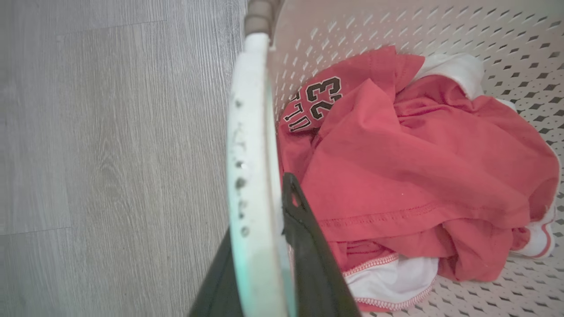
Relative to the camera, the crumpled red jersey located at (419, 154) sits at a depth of 5.1 inches.
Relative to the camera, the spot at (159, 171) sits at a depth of 13.1 inches.
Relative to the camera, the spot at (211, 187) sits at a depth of 13.3 inches.
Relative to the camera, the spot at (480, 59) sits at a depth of 7.6 inches.
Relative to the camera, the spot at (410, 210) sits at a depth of 5.4 inches.
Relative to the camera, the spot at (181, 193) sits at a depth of 13.1 inches.
